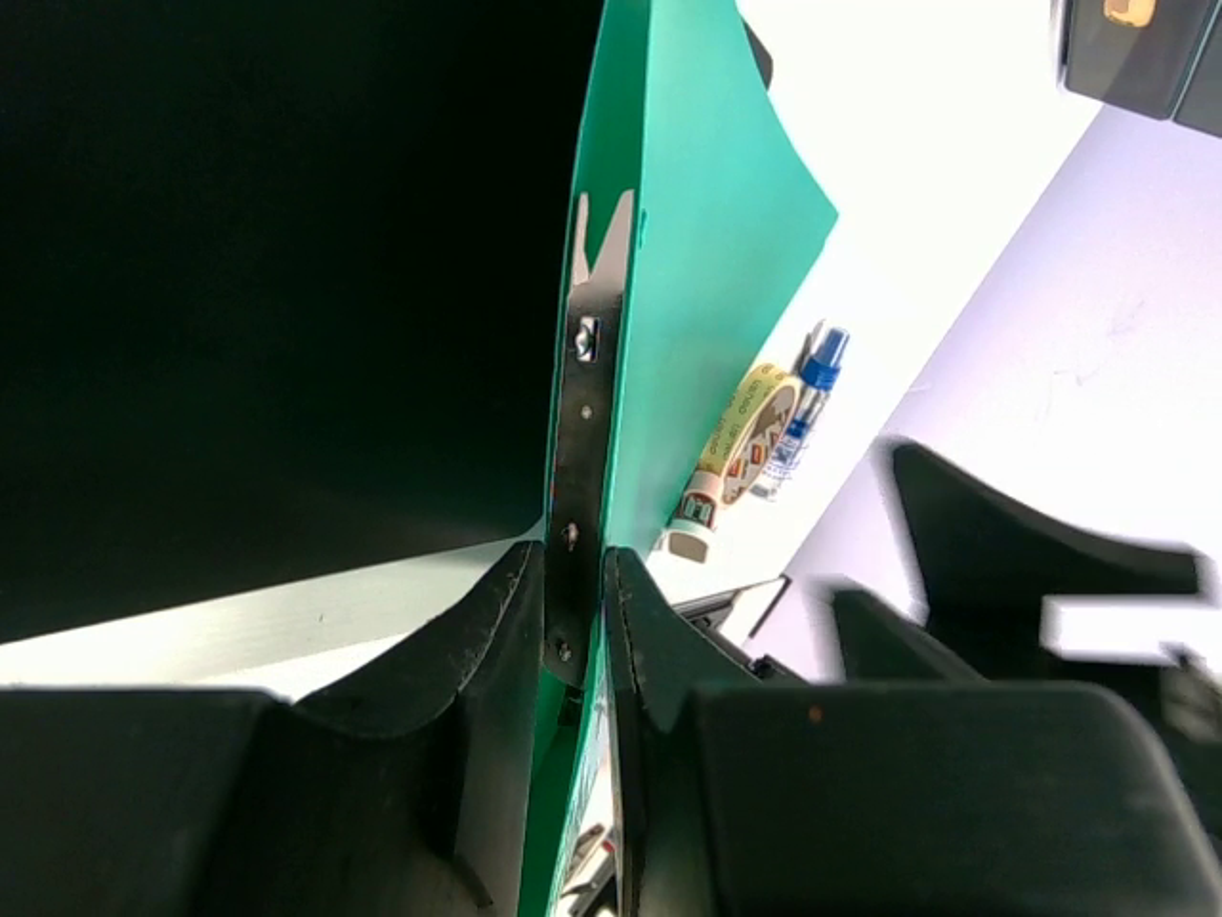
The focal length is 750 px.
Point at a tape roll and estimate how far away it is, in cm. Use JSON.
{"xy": [749, 430], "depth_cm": 46.7}
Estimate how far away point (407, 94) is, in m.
0.17
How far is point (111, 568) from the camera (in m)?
0.18
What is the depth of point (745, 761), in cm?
3.2
